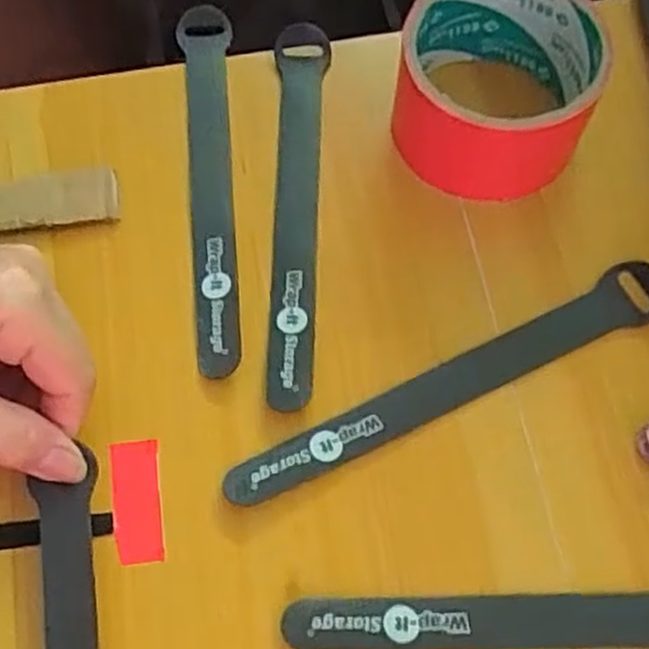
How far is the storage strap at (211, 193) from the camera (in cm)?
35.4
